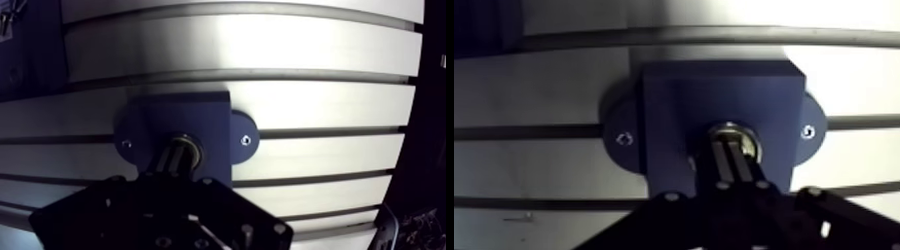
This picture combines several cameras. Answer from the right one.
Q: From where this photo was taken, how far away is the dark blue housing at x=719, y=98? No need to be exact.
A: 18 centimetres
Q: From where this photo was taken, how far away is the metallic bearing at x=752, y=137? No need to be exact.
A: 18 centimetres
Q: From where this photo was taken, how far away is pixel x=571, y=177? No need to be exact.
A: 22 centimetres
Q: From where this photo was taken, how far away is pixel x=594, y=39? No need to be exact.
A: 19 centimetres
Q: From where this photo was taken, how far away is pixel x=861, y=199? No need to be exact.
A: 24 centimetres
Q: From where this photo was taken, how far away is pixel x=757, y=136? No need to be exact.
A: 18 centimetres
